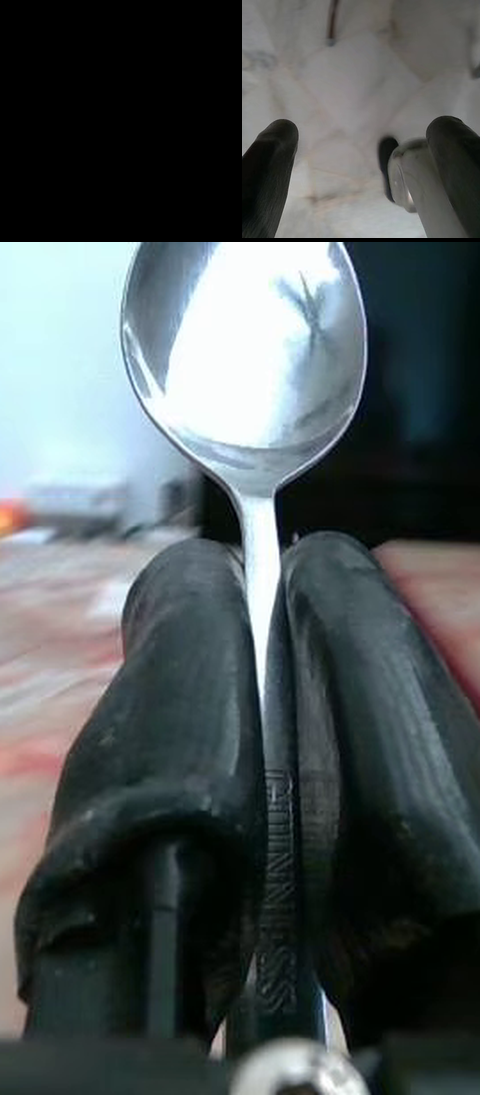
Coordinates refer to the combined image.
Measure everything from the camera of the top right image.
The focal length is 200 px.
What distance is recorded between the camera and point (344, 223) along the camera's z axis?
61.9cm

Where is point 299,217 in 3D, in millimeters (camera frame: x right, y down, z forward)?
(-194, 310, 628)

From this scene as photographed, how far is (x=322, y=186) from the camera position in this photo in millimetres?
628

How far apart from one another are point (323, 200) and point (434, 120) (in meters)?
0.60

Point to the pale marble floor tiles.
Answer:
(352, 74)

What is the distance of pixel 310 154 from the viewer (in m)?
0.64

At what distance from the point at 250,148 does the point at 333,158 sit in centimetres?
56.8

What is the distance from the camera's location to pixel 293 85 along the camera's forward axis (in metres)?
0.64

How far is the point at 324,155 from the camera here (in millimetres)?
631

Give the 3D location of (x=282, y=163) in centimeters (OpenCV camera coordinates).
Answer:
(-2.9, 1.6, 7.4)

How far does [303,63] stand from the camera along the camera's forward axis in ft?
2.11

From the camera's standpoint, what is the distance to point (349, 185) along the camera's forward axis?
0.62 meters

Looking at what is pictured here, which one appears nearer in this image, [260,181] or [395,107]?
[260,181]

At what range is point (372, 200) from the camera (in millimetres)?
615

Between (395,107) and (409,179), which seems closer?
(409,179)

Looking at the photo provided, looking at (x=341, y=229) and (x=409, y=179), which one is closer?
(x=409, y=179)

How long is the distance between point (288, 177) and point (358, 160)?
548 mm

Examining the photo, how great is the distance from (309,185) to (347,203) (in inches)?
5.25
